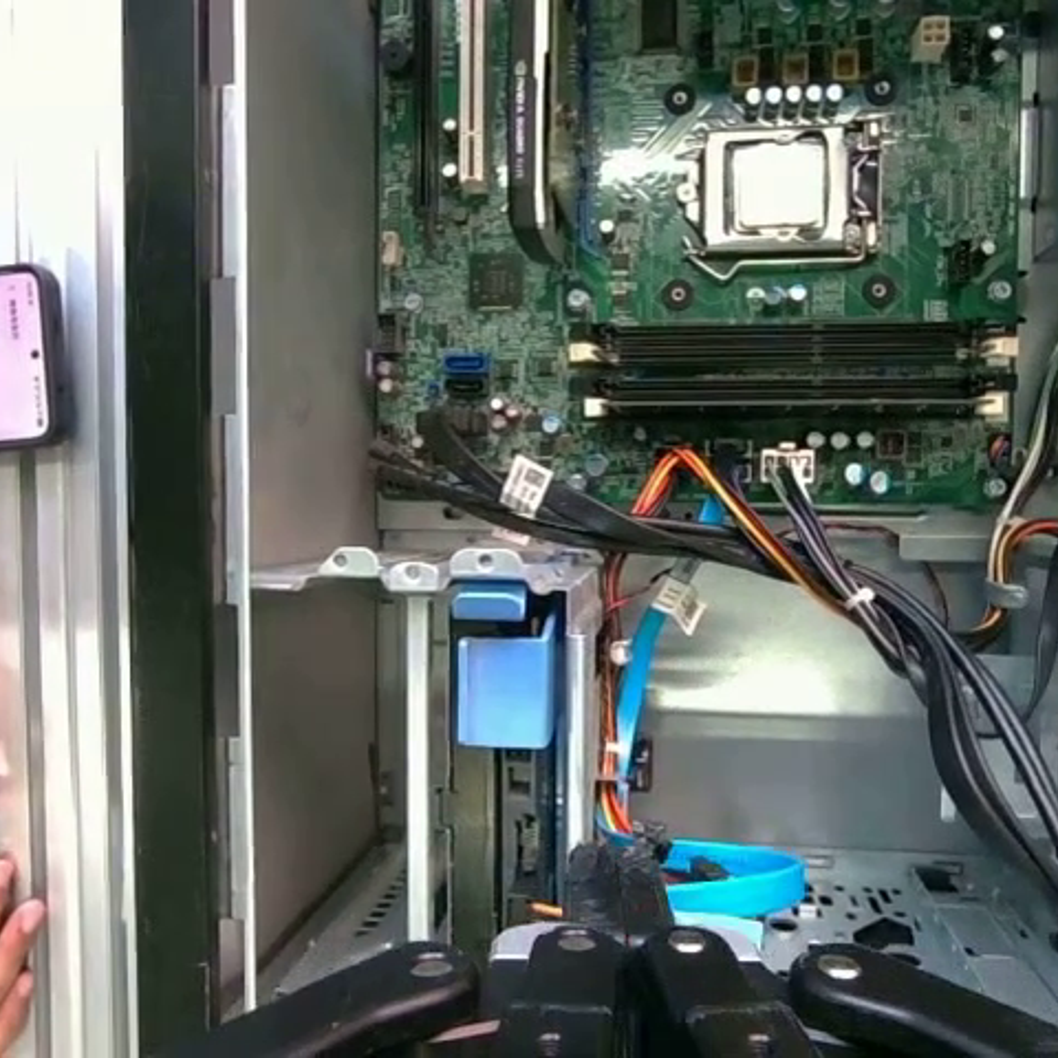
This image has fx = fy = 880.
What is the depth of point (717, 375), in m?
0.333
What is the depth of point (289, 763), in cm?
27.8
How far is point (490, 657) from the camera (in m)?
0.210
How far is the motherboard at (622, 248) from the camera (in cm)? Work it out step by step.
Physical span ~ 24.4 cm
Edges: (379, 244), (1016, 256)
Span in pixels = sqrt((1016 - 379)**2 + (256 - 244)**2) = 637 px
Depth = focal length * physical span / span in pixels = 880 * 24.4 / 637 = 33.7 cm
